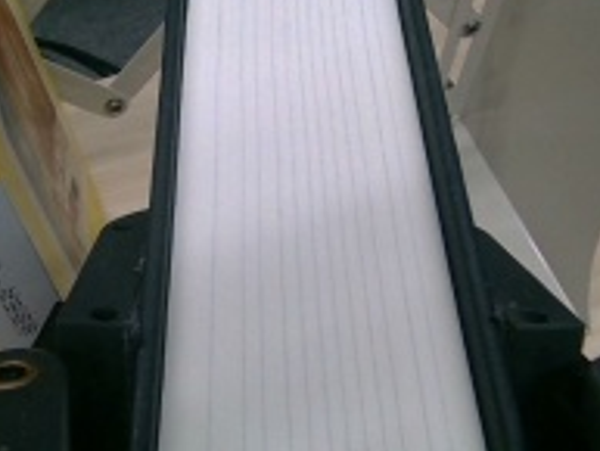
**Question:** How far apart, point to point, are the spot at pixel [399, 225] and the spot at pixel [125, 132]?
A. 29.4 centimetres
B. 17.7 centimetres
C. 80.9 centimetres
D. 48.7 centimetres
**Answer:** A

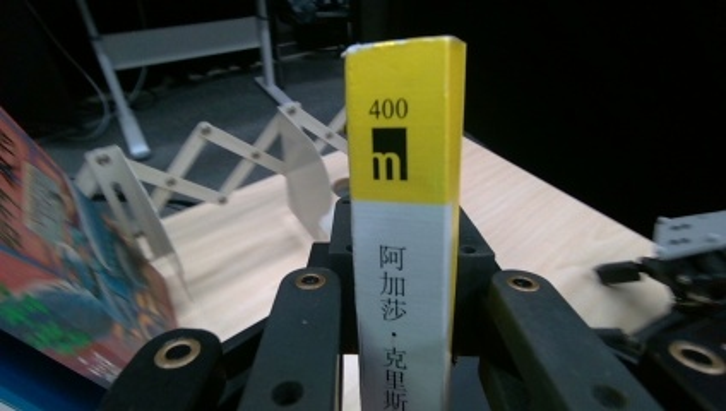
**Question:** How far apart, point to point, are the spot at pixel [413, 334] and the spot at pixel [237, 19]?
A. 312.9 centimetres
B. 209.2 centimetres
**Answer:** B

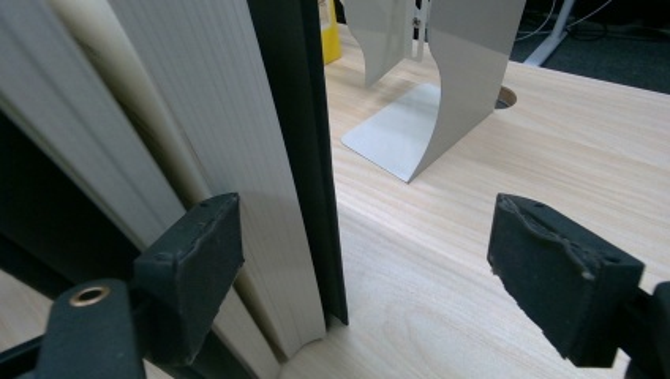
**Question:** How far apart, point to point, are the spot at pixel [389, 166] and the spot at pixel [313, 177]?
A. 32.8 centimetres
B. 19.2 centimetres
**Answer:** B

